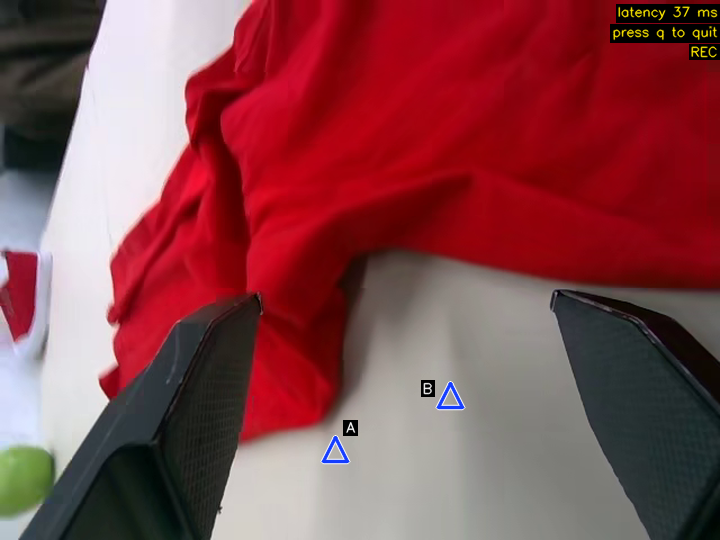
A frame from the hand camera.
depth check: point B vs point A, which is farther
Point A
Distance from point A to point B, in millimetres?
57 mm
